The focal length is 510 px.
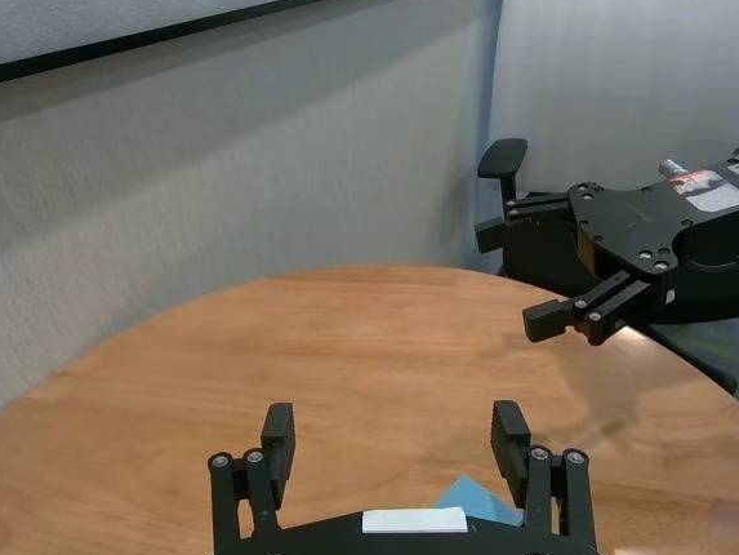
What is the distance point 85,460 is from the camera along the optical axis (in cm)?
36.3

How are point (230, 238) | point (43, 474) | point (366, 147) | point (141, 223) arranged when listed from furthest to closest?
point (366, 147)
point (230, 238)
point (141, 223)
point (43, 474)

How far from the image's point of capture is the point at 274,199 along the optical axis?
680mm

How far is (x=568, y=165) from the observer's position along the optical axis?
4.211 feet

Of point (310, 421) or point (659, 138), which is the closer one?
point (310, 421)

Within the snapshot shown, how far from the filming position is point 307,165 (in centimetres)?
73.2

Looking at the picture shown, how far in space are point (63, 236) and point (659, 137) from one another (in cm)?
122.7

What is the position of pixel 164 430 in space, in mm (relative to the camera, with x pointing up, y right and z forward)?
(-116, -156, 380)

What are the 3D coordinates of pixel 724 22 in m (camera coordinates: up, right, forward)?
(0.517, 0.720, 1.031)

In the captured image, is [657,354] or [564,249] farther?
[564,249]

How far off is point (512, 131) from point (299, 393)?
3.590 ft

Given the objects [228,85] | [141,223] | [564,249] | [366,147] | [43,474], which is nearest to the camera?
[43,474]

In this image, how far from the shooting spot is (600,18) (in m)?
1.109

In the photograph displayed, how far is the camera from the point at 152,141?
502mm

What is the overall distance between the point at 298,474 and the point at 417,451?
8.0 centimetres

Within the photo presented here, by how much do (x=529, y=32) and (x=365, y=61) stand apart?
56.9 cm

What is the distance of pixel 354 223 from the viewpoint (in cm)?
87.4

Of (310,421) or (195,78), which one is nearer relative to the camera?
(310,421)

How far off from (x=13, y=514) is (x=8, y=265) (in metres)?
0.193

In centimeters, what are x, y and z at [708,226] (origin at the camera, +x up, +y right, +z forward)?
(2.6, 17.2, 25.7)

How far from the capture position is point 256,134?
0.627 metres

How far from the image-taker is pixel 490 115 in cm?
141.6

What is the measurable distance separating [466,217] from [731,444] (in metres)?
1.119
